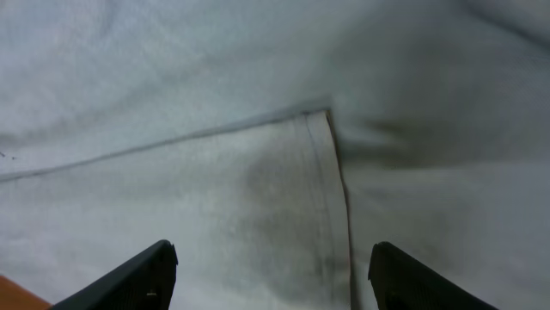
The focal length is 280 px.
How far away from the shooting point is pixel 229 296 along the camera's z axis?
18.3 centimetres

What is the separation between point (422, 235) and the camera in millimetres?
133

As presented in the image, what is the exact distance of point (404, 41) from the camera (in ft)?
0.376

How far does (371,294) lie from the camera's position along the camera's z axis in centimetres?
15.0

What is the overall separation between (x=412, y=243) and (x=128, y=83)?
0.582ft

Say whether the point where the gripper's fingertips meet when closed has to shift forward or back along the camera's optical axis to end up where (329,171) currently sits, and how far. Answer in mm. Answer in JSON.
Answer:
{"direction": "forward", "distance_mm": 44}

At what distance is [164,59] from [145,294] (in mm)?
120

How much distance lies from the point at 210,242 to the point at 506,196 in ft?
0.508

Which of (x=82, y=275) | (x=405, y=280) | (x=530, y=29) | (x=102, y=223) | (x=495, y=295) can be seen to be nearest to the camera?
(x=405, y=280)

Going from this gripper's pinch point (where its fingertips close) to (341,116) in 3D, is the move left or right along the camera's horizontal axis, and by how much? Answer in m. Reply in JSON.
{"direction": "right", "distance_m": 0.033}

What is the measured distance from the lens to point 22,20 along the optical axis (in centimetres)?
17.6

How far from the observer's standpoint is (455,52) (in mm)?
110

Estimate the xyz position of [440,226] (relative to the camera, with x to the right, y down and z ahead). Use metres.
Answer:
(0.079, 0.034, 0.129)

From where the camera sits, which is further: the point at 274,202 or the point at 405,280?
the point at 274,202

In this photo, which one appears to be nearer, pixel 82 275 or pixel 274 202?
pixel 274 202

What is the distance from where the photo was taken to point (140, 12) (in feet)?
0.488

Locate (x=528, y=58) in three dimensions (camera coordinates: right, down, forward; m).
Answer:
(0.096, -0.036, 0.104)

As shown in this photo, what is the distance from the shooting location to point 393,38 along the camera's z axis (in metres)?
0.116

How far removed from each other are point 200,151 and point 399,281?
11.9 cm

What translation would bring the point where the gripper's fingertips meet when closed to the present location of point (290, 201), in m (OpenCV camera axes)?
(0.010, -0.009, 0.056)

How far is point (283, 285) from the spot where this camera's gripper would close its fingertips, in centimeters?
8.5

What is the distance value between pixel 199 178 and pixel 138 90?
6.2 centimetres

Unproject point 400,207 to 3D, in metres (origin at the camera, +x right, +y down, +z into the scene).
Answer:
(0.061, 0.026, 0.133)

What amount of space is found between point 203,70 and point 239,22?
0.031 m

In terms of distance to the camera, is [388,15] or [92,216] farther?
[92,216]

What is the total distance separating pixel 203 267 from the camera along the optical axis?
0.601 ft

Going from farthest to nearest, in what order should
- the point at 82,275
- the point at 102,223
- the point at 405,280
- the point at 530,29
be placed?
1. the point at 82,275
2. the point at 102,223
3. the point at 530,29
4. the point at 405,280
